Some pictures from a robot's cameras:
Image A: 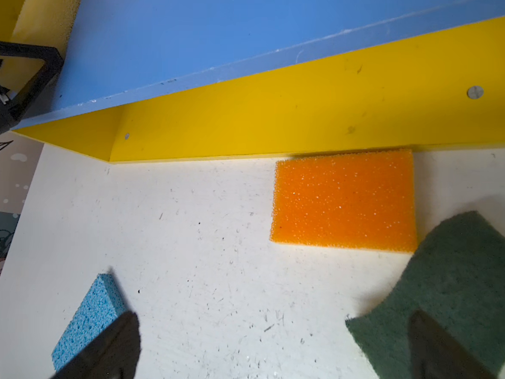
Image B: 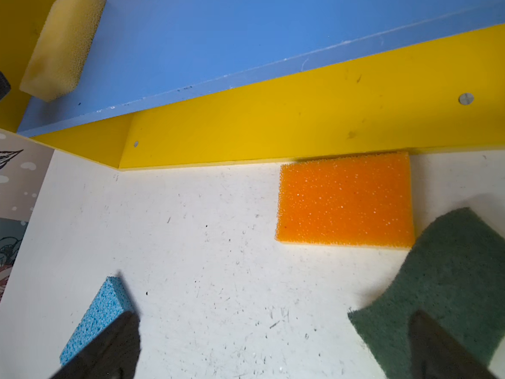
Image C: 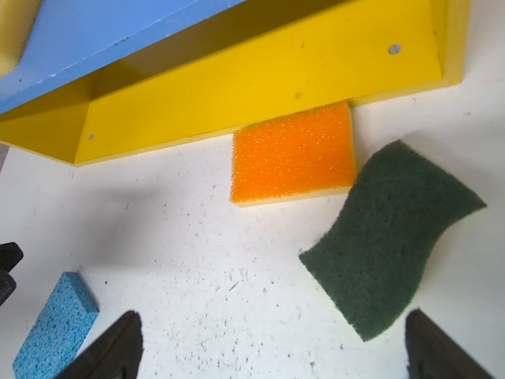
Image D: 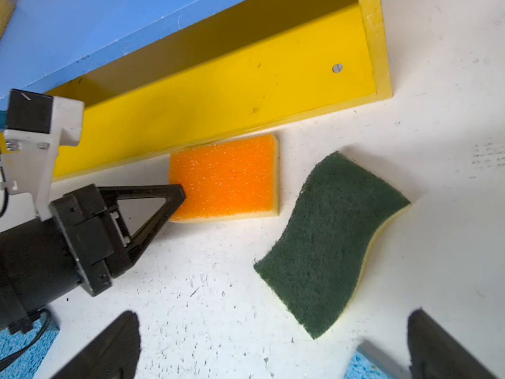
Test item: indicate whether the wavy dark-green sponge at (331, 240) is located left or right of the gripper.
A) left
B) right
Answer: B) right
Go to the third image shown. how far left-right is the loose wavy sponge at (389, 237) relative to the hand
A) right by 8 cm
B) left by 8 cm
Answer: A) right by 8 cm
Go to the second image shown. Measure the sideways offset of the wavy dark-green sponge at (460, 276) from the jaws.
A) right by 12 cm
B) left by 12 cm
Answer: A) right by 12 cm
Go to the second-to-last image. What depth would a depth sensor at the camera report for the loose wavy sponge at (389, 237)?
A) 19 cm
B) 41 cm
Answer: A) 19 cm
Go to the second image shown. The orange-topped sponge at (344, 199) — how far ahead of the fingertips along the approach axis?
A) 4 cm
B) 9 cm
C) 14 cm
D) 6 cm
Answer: C) 14 cm
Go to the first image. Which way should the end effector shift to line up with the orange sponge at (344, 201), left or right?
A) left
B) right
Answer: B) right
